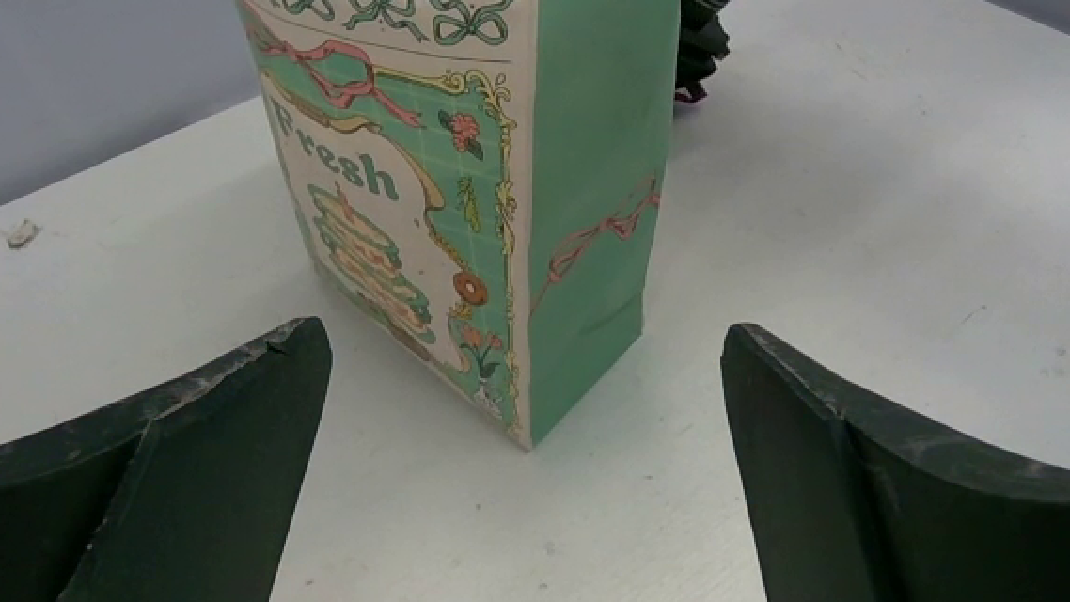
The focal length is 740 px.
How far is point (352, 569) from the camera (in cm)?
38.3
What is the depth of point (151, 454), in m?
0.086
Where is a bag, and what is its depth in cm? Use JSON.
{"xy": [472, 125], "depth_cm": 27.6}
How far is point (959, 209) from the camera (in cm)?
52.2
